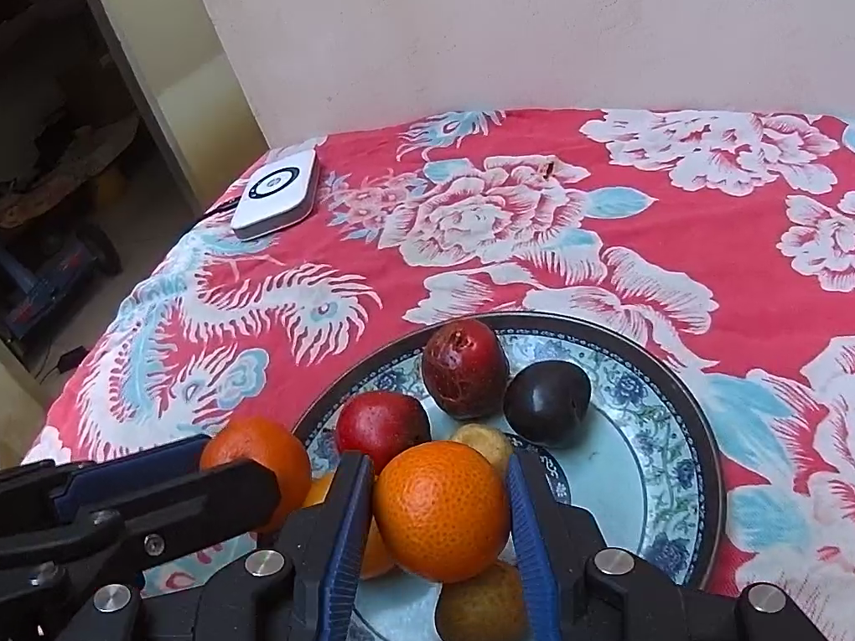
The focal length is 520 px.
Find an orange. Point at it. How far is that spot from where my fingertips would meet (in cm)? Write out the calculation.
Where the fingertips would meet: at (447, 475), depth ≈ 12.9 cm
Orange: at (439, 501), depth ≈ 10.4 cm
Forward = object depth - fingertip depth = 10.4 - 12.9 = -2.5 cm
Right of the fingertips ≈ -0.2 cm
Down from the fingertips ≈ -0.1 cm
Distance = √(forward² + right² + down²) = √((-2.5)² + (-0.2)² + (-0.1)²) = 2.5 cm
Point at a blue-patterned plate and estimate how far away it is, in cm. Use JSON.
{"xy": [644, 467], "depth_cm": 14.9}
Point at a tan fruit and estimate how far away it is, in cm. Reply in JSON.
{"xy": [481, 614], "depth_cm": 11.2}
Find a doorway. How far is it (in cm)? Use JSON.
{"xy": [24, 149], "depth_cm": 227.2}
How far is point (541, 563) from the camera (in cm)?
8.0
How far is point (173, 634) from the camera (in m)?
0.06
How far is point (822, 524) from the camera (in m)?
0.12
